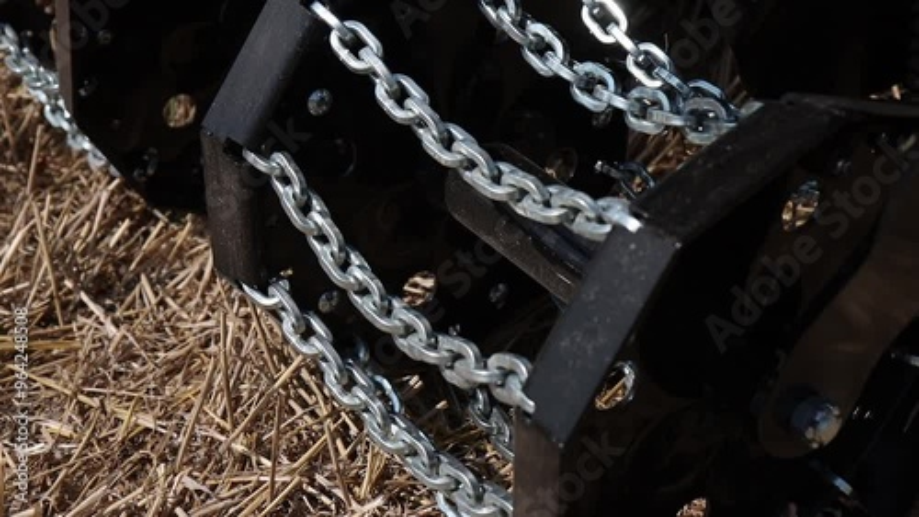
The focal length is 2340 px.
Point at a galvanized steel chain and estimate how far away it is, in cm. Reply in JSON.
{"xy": [386, 306], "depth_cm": 164.0}
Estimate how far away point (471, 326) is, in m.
1.941
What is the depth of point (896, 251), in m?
1.543
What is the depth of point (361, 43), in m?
1.665
